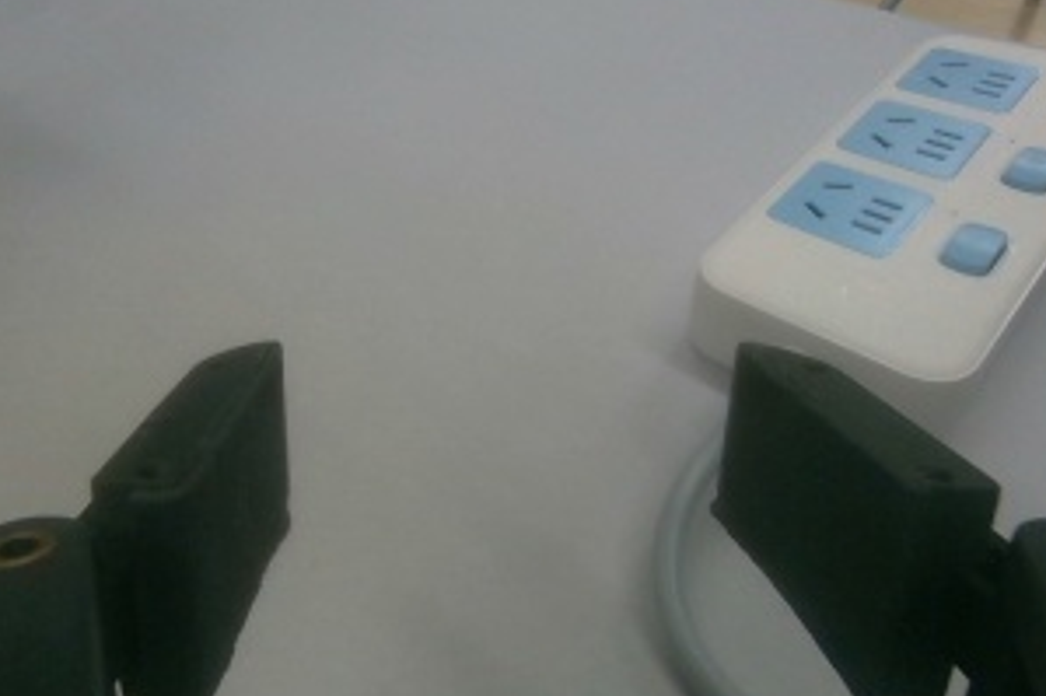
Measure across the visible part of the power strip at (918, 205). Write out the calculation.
True span ≈ 7.3 cm
Endpoints: (822, 140), (1033, 284)
Span in the image = √((1033 - 822)² + (284 - 140)²) = 255 px
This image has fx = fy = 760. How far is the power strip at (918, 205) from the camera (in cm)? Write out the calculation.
Distance from the camera = focal length × true span / span in the image = 760 × 7.3 / 255 = 21.8 cm
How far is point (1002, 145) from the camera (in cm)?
22.2
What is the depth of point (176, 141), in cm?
33.3
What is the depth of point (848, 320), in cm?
18.5
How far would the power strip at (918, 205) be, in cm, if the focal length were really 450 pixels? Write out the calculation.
Distance from the camera = focal length × true span / span in the image = 450 × 7.3 / 255 = 12.9 cm
